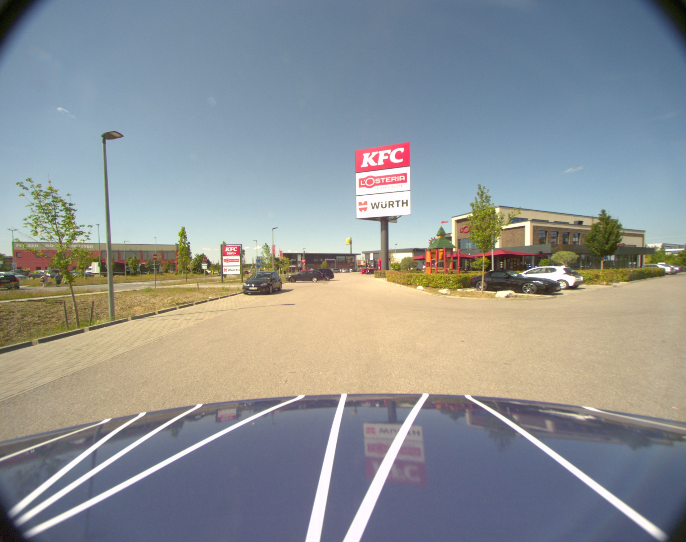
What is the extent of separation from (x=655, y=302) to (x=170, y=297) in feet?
80.0

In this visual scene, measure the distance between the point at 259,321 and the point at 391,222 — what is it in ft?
117

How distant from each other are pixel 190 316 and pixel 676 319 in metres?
15.4

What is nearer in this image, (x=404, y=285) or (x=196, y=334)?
(x=196, y=334)

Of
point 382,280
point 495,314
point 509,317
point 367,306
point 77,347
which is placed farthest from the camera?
point 382,280

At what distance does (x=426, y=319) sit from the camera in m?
7.66

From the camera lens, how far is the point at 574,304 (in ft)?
33.3

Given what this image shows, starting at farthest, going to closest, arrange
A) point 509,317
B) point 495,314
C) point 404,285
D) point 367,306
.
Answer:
point 404,285 > point 367,306 > point 495,314 > point 509,317

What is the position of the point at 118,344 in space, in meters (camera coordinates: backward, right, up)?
(-5.77, -5.41, -1.70)

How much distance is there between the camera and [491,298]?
39.4 feet

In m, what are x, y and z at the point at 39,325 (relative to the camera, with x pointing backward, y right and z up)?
(-10.66, -13.50, -2.28)

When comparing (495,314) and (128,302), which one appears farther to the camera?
(128,302)

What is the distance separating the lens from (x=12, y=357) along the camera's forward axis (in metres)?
4.98

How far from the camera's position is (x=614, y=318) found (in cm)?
730

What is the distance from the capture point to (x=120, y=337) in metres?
6.45

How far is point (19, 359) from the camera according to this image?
489 centimetres

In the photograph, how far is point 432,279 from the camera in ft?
56.7

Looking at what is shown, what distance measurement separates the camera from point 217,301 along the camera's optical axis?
42.9ft

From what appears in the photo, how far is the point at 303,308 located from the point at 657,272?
40.7 meters

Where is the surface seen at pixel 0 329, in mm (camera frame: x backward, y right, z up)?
(-9651, -13762, -2248)

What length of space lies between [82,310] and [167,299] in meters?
3.53

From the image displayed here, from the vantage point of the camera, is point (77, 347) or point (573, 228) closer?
point (77, 347)

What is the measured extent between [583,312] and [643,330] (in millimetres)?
2671
